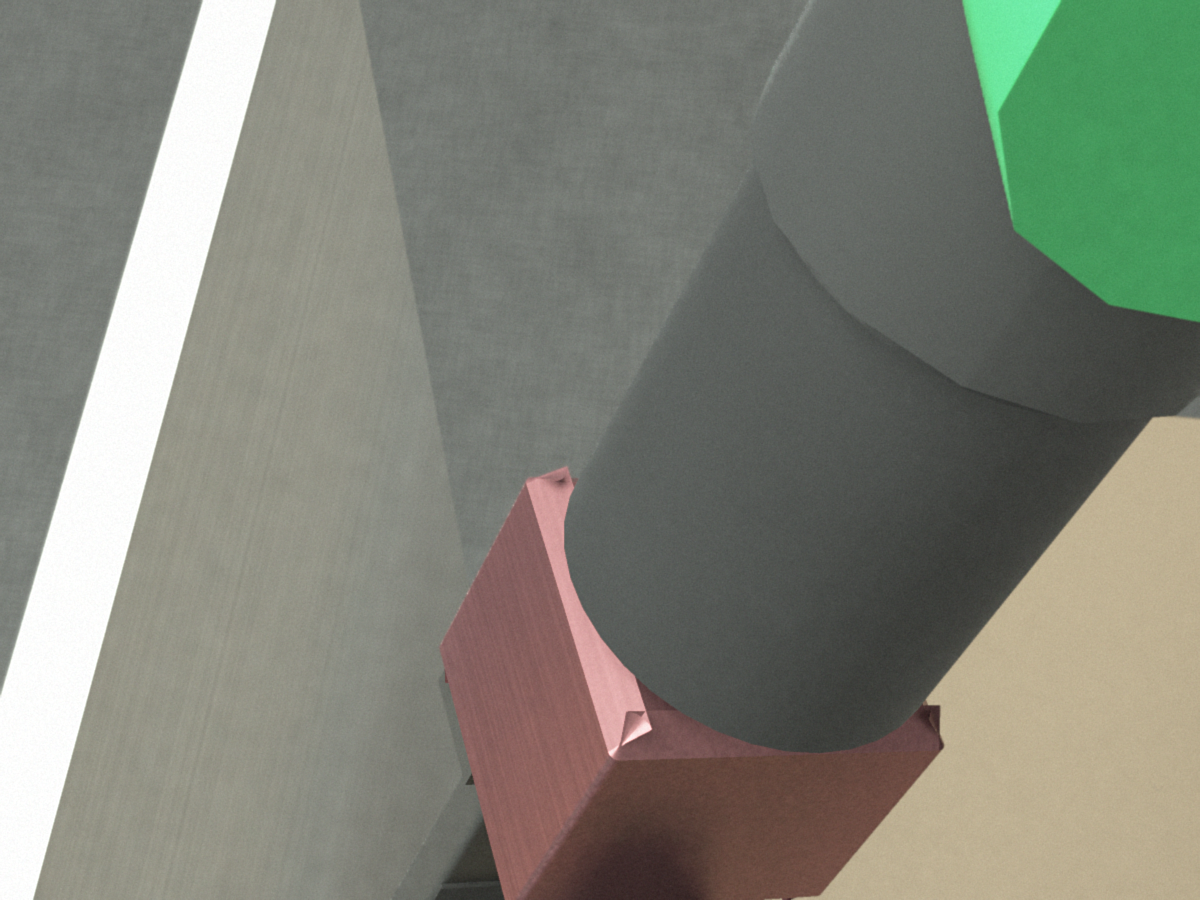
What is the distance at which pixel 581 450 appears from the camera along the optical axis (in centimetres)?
172.6

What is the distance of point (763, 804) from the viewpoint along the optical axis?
31.0 centimetres

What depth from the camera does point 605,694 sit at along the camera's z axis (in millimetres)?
294

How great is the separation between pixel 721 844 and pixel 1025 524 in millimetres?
80

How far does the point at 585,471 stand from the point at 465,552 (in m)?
1.39

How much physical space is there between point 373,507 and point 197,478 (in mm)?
247

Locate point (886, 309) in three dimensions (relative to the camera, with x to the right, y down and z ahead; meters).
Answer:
(0.031, -0.015, 0.236)

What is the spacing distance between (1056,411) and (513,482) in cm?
147.9

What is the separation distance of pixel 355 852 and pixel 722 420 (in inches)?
24.99

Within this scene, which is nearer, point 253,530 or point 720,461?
point 720,461

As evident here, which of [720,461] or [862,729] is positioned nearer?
[720,461]

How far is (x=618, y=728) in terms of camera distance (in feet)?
0.95

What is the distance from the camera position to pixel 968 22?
0.699 feet

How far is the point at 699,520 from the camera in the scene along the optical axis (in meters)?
0.27

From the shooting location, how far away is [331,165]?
701 millimetres

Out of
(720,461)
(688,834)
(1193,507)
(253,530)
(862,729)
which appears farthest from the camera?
(1193,507)

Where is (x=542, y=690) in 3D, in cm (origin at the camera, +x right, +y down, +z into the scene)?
(-0.8, 3.4, 30.9)

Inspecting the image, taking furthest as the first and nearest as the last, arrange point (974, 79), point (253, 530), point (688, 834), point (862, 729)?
point (253, 530)
point (688, 834)
point (862, 729)
point (974, 79)

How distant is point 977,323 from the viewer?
0.761ft

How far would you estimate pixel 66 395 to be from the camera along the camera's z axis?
1765 millimetres

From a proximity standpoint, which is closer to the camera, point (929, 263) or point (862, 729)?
point (929, 263)

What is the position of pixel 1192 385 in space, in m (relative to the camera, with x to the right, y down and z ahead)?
(0.066, -0.007, 0.243)
